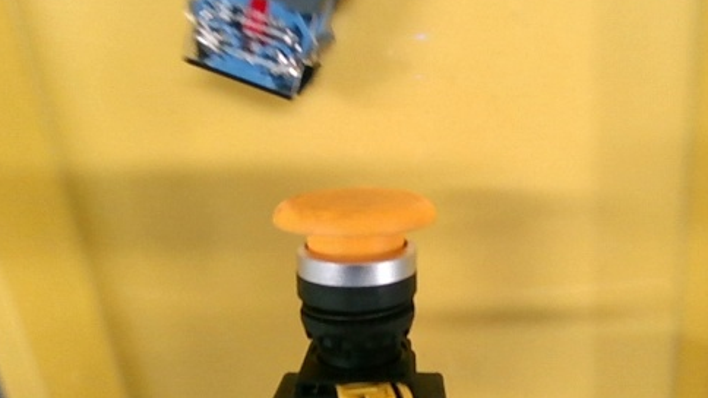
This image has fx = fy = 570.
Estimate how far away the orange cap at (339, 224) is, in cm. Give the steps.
Physical span: about 3.7 cm
Edge pixels: (275, 224), (427, 224)
Span in pixels = 427 - 275 = 152 px
Depth = focal length * physical span / span in pixels = 570 * 3.7 / 152 = 13.9 cm
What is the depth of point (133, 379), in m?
0.228
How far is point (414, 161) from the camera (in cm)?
19.3
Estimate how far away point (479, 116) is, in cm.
18.7
